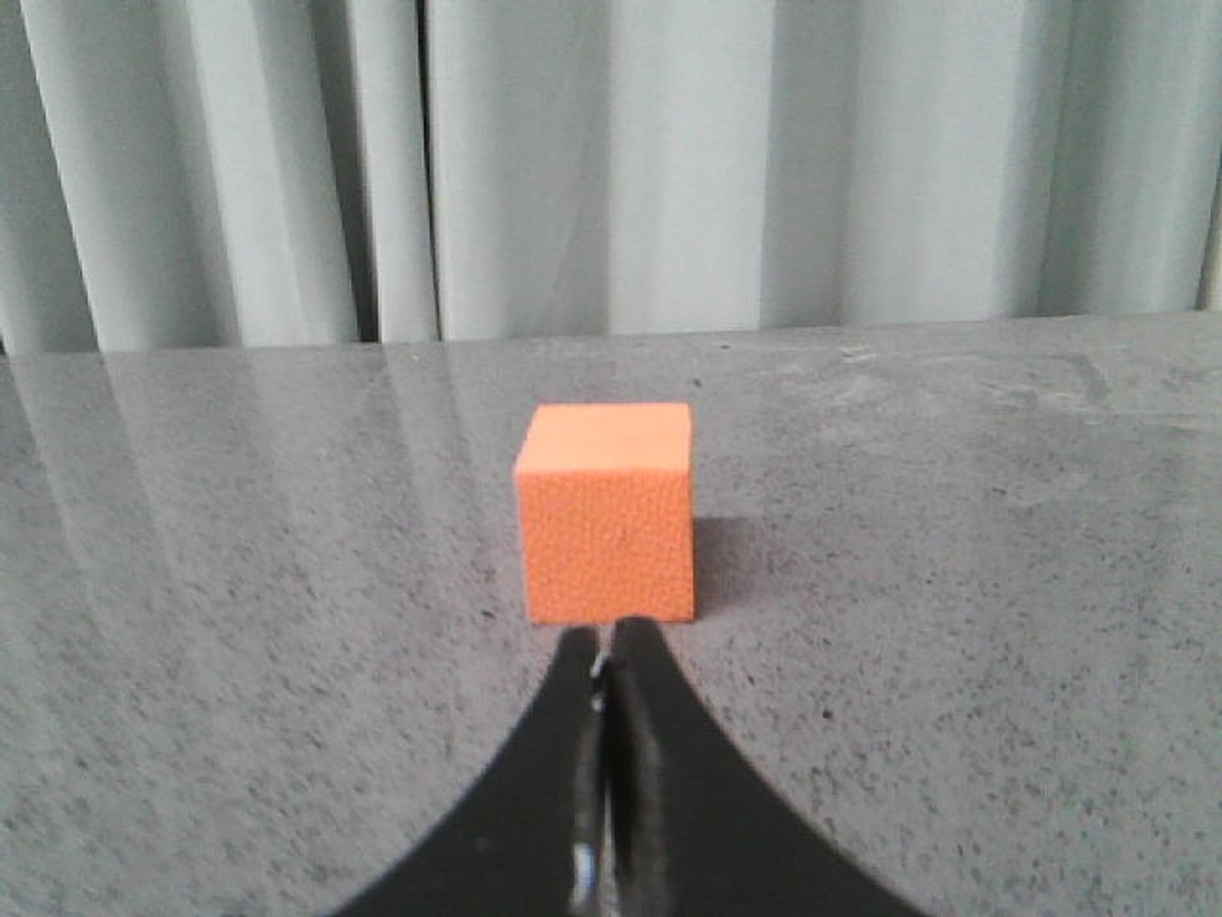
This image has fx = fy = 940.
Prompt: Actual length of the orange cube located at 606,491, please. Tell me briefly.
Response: 3.2 inches.

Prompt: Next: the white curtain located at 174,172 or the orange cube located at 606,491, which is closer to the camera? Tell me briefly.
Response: The orange cube, by the look of it.

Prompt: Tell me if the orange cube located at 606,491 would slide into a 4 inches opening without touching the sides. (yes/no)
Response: yes

